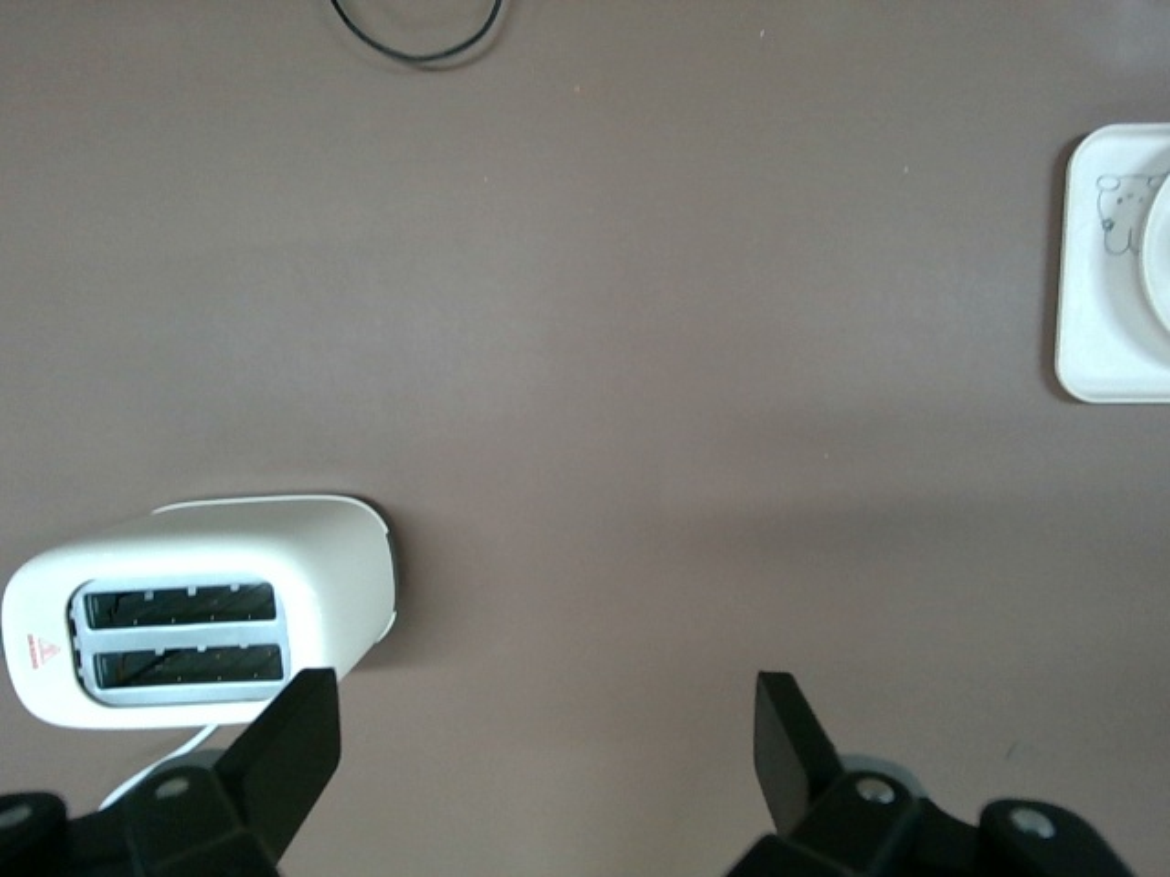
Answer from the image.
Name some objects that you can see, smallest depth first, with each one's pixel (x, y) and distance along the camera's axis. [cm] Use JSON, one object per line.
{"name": "white toaster", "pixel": [194, 612], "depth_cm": 48.6}
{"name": "white square tray", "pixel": [1112, 348], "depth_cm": 58.4}

